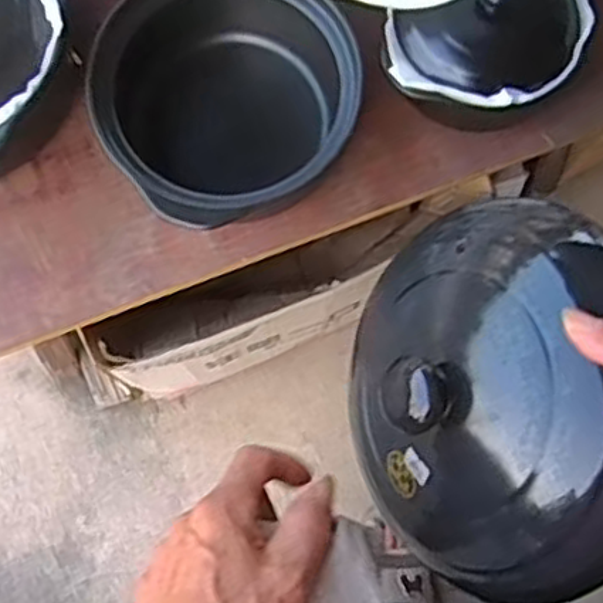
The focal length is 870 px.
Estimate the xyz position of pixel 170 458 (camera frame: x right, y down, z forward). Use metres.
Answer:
(-0.202, 0.243, 1.365)

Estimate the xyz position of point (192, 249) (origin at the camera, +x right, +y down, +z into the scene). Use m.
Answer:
(-0.110, -0.054, 0.881)

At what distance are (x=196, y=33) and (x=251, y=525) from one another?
22.14 inches

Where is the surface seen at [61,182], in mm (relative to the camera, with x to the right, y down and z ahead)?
(-250, -124, 903)

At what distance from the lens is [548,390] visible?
458 mm

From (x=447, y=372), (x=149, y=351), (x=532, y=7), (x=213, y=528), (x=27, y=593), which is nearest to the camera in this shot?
(x=213, y=528)

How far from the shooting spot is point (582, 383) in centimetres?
45.8

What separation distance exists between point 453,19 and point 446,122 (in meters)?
0.118

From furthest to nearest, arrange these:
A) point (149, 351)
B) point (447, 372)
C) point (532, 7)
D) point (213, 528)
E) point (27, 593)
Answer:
point (27, 593), point (149, 351), point (532, 7), point (447, 372), point (213, 528)

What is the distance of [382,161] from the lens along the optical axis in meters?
0.902

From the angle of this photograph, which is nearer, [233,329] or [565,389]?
[565,389]

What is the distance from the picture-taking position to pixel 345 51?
832 millimetres

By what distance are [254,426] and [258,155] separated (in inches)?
23.19

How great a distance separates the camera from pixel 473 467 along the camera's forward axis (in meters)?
0.537

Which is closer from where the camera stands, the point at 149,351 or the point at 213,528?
the point at 213,528

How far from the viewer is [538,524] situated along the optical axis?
51.9cm

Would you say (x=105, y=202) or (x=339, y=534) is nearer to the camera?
(x=339, y=534)

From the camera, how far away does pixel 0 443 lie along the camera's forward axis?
1380 millimetres

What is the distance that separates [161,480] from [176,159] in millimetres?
635

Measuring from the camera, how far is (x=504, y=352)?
48.1 centimetres

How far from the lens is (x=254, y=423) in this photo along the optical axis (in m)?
1.377

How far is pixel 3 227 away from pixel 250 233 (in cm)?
25.4

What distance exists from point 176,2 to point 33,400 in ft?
2.568
